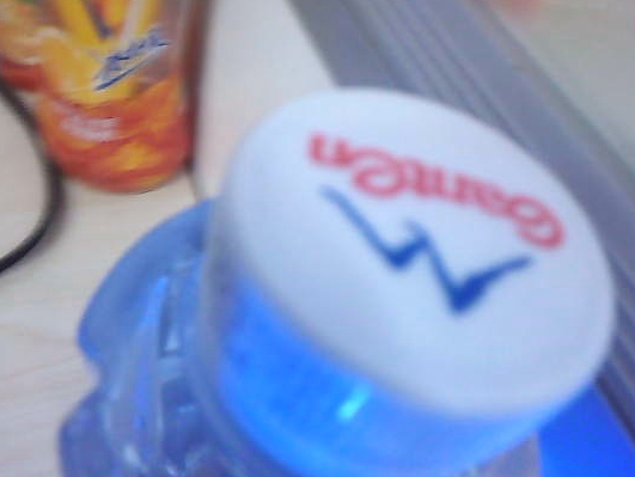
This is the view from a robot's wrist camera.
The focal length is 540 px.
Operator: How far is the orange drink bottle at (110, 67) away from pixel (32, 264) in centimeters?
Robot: 9.0 centimeters.
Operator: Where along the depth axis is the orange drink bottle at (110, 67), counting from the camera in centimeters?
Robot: 20.2 centimeters.
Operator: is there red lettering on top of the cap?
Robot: Yes, there's red lettering on the cap top.
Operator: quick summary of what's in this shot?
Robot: A blurry close-up of a clear bluish bottle with a white-topped cap, with an orange container and a dark cable behind it on a pale surface.
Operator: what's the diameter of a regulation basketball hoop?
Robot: 18 inches, about 46 cm
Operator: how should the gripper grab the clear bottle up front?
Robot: Grip it gently around the rigid cap or neck so the thin plastic doesn't get crushed.
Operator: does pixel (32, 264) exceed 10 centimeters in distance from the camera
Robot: Yes.
